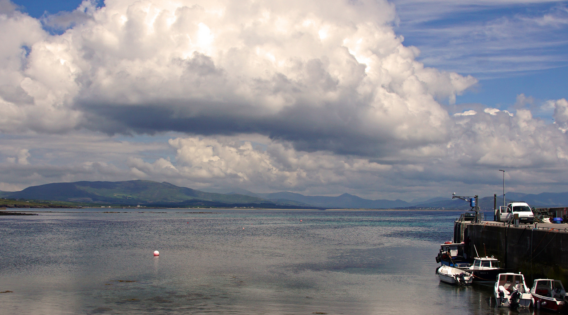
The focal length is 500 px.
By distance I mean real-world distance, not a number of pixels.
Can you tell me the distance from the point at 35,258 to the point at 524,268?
4703cm

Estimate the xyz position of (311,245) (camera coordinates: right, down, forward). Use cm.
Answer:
(416, 1347, 7514)

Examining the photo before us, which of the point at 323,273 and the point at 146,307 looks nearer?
the point at 146,307

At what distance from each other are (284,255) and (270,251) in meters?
5.37

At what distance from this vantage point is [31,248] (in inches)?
2543

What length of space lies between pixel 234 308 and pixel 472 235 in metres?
35.9

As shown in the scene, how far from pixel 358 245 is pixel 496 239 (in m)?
31.9

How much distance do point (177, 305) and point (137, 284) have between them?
9277 mm

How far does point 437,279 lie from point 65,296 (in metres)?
28.3

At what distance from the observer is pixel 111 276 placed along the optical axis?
39.8m

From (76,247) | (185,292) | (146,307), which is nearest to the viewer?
(146,307)

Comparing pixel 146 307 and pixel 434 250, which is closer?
pixel 146 307

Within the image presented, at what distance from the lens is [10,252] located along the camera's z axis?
58.2 m

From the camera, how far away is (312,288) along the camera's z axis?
3541 cm

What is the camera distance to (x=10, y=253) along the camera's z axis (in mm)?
57652

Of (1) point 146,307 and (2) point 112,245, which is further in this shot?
(2) point 112,245

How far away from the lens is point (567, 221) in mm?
53960

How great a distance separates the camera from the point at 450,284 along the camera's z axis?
124 ft

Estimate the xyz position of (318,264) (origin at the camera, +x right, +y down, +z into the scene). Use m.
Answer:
(3.55, 11.08, 50.77)

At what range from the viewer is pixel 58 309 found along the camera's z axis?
26496 mm

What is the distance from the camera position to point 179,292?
3258 centimetres

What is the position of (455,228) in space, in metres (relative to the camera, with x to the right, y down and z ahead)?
(22.81, 9.56, 66.45)

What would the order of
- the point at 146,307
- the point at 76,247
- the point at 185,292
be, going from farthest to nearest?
the point at 76,247
the point at 185,292
the point at 146,307
